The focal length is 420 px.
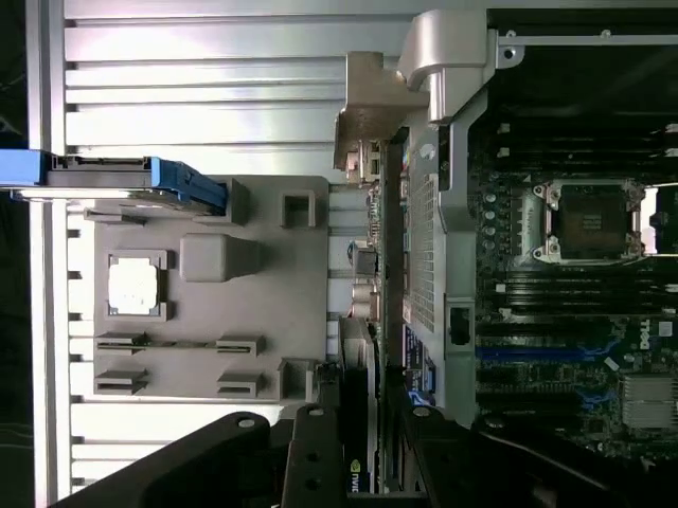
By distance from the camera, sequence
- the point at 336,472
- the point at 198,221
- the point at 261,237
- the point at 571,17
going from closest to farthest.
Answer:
the point at 336,472 → the point at 571,17 → the point at 198,221 → the point at 261,237

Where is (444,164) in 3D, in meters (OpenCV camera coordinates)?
(0.060, -0.053, 0.235)

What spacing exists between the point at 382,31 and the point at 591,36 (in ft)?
0.68

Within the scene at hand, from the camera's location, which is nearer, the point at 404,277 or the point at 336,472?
the point at 336,472

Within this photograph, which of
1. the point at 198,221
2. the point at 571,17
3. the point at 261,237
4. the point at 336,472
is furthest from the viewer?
the point at 261,237

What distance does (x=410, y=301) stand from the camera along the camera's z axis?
0.33 meters

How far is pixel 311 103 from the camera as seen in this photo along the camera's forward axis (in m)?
0.38

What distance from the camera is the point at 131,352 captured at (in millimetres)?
361

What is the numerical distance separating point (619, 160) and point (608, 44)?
17.8 cm

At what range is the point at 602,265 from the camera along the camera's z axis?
0.36m

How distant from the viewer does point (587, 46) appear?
21.8 centimetres

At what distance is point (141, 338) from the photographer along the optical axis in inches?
14.80

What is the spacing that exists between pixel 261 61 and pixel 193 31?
0.232 feet

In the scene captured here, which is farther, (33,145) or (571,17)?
(33,145)

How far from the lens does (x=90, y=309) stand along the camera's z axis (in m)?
0.40

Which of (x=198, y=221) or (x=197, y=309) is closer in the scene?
(x=198, y=221)

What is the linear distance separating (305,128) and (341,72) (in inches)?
2.40

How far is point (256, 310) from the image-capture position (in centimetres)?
38.3

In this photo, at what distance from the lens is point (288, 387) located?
14.32 inches

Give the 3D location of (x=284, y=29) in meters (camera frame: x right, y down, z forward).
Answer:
(-0.049, -0.213, 0.382)

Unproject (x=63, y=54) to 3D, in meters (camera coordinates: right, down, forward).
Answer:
(-0.261, -0.195, 0.391)

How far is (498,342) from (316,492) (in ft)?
1.08

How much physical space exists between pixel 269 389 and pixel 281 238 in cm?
13.9
